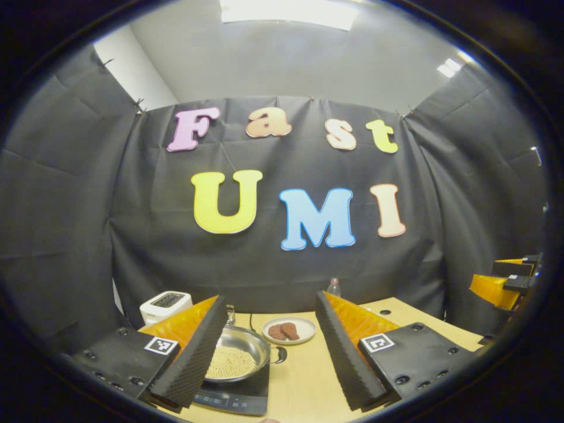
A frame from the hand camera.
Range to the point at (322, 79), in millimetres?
1874
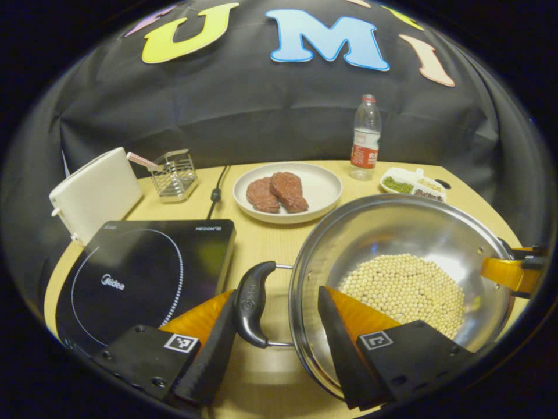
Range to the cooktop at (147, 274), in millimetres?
157
